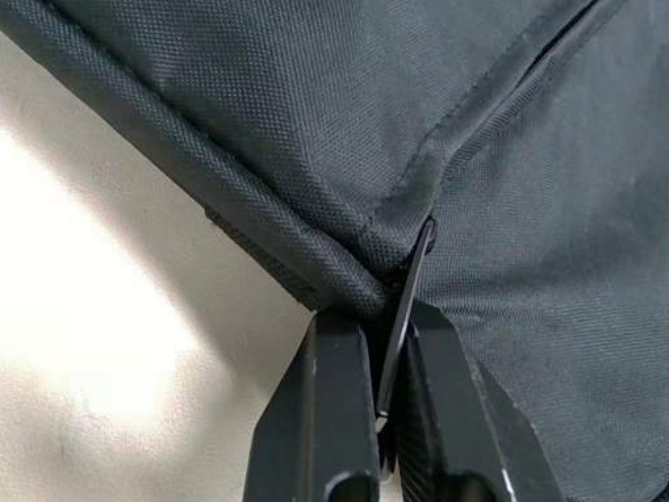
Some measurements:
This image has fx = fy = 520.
Tell me if the spot at (530,233) is beyond 6 centimeters from the camera. Reply YES or NO.
Answer: YES
Say the depth of the spot at (9,132).
Answer: 10.0 centimeters
Looking at this photo, what's the depth of the spot at (532,322)?
Answer: 11.6 centimeters
